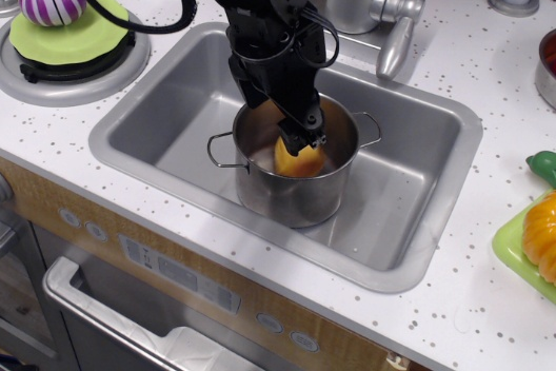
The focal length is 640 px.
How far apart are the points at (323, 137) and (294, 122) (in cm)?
2.1
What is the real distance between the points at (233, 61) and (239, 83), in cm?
2.0
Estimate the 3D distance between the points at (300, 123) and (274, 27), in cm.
7.7
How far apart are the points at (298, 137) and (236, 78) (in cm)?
7.2
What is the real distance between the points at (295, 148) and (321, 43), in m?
0.073
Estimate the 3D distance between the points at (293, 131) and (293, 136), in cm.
0.4
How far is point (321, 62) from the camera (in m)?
0.418
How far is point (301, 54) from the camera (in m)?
0.399
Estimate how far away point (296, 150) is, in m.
0.434
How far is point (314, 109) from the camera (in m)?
0.402
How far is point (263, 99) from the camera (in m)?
0.489
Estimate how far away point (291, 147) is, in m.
0.435
